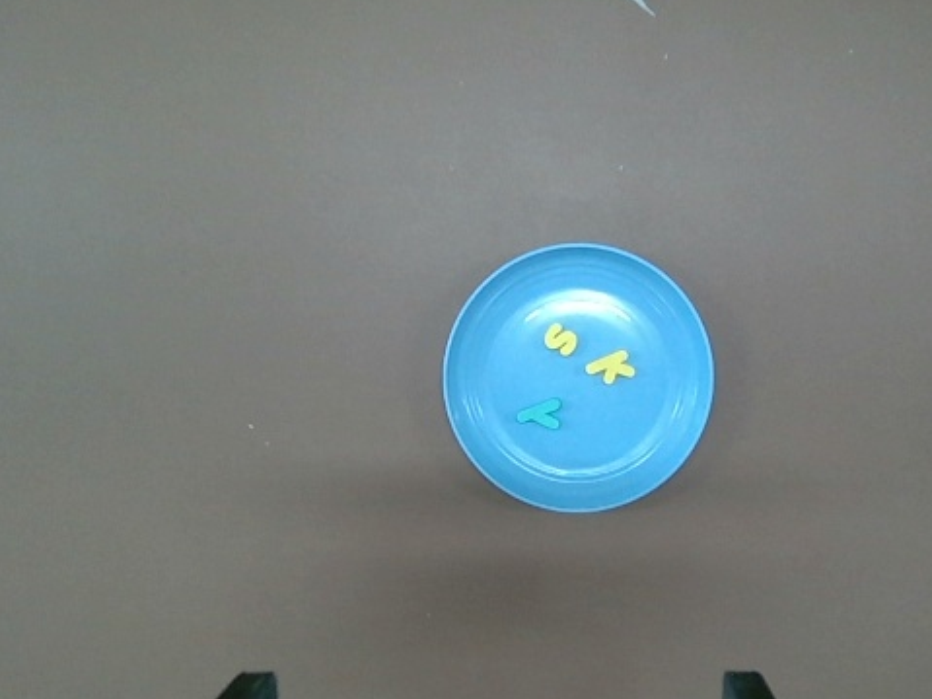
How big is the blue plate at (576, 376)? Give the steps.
Actual span ~ 19.7 cm
Edges: (444, 377), (713, 377)
Apparent span = 713 - 444 = 269 px
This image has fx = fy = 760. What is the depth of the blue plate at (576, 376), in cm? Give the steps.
Depth = focal length * actual span / apparent span = 760 * 19.7 / 269 = 55.7 cm
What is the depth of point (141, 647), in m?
0.604
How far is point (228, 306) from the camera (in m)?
0.571
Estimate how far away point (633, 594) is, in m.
0.598
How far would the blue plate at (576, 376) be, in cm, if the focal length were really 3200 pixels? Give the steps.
Depth = focal length * actual span / apparent span = 3200 * 19.7 / 269 = 234.3 cm
